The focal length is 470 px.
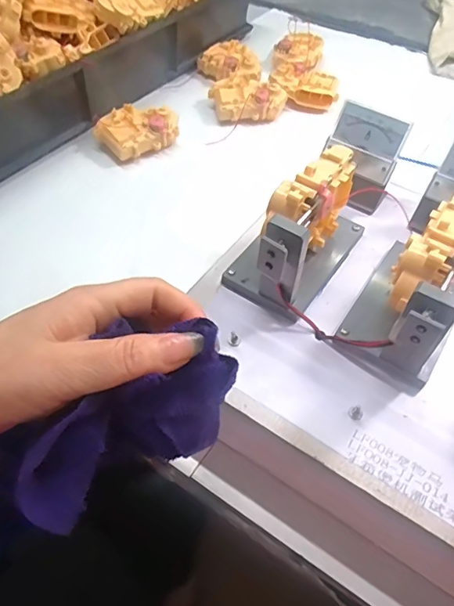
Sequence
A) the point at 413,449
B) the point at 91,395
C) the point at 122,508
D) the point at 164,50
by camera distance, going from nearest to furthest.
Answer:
the point at 91,395 < the point at 413,449 < the point at 122,508 < the point at 164,50

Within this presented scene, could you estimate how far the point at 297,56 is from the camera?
68.7 cm

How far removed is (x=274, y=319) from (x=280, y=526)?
0.487ft

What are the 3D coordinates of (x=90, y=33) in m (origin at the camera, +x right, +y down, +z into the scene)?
(-0.164, -0.325, 0.562)

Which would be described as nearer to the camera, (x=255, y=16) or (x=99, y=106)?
(x=99, y=106)

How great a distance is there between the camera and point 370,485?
0.920 ft

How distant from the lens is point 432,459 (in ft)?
0.958

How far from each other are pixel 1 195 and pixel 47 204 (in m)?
0.051

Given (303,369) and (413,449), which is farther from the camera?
(303,369)

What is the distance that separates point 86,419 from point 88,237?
0.442 m

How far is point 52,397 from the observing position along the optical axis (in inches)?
8.37

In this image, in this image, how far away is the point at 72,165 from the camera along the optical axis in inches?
22.07

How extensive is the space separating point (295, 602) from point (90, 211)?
28.42 inches

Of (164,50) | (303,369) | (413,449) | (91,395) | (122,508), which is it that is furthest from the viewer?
(164,50)

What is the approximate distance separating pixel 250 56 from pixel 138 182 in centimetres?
26.7

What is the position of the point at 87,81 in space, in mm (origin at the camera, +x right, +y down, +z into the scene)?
(-164, -259, 548)

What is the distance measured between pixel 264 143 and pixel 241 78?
9.7 cm

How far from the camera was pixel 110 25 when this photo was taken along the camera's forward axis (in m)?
0.577

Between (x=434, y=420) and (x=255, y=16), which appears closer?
(x=434, y=420)

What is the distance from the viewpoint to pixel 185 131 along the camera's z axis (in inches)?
24.58

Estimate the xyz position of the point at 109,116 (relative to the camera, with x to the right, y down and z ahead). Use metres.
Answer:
(-0.143, -0.227, 0.567)

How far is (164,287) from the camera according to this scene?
0.797 feet

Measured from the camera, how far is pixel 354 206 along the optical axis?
0.431m
